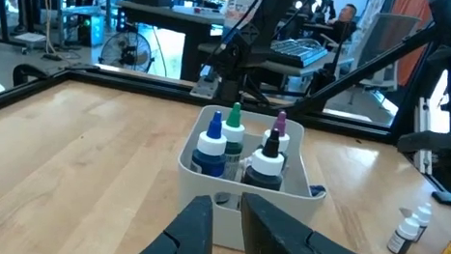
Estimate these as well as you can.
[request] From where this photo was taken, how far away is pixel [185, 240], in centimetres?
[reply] about 6.9 cm
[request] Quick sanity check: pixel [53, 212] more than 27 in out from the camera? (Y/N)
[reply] N
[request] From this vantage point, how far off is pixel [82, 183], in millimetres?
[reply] about 352 mm
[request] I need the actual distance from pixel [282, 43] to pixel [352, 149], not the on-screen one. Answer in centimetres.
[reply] about 59.7 cm
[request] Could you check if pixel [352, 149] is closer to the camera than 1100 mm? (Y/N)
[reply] Y
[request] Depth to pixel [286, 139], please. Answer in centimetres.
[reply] about 33.0 cm
